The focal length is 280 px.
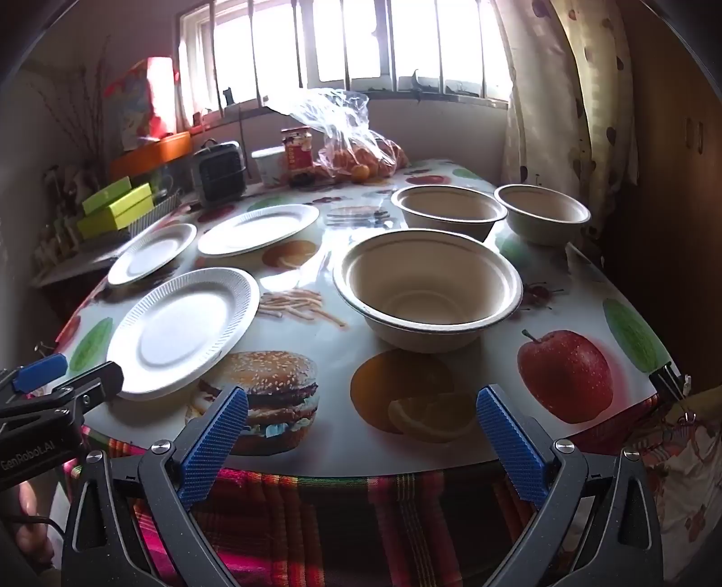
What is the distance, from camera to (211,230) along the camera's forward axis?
36.3cm

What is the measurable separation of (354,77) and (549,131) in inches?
24.08

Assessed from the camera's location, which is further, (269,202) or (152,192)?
(152,192)

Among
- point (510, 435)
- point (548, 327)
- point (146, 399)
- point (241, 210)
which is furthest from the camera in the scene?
point (241, 210)

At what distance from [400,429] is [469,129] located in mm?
859

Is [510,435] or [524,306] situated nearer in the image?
[510,435]

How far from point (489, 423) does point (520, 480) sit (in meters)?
0.03

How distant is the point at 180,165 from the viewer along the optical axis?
67.0cm

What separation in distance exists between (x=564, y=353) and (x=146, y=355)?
1.142 ft

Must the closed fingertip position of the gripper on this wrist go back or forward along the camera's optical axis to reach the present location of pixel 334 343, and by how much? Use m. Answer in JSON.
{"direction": "forward", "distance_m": 0.070}

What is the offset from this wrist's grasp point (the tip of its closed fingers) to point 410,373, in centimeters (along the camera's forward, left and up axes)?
(4.4, -3.1, -0.6)

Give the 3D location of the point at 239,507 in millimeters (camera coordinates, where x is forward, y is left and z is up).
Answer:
(115, 68, -112)

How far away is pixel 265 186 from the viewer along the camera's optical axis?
1.967 feet

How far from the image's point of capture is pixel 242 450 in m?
0.14

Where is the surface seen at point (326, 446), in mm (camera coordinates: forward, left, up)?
(138, 18, -77)

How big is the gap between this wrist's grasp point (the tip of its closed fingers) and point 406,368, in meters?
0.06

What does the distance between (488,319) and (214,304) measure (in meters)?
0.24

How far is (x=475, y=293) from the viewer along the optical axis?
8.19 inches

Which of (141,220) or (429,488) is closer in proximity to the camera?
(429,488)

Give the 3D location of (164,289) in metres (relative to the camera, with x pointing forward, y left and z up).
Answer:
(0.262, 0.226, 0.021)

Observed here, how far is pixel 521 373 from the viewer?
162 millimetres

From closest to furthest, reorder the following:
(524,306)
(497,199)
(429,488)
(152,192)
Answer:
(429,488) → (524,306) → (497,199) → (152,192)

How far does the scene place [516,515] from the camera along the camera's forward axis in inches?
3.89

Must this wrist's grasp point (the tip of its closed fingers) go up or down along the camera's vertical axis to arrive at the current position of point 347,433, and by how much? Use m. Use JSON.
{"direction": "down", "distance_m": 0.034}

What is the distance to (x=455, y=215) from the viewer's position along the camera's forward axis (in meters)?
0.33

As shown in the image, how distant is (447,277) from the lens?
9.01 inches

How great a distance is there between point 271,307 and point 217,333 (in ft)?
0.17
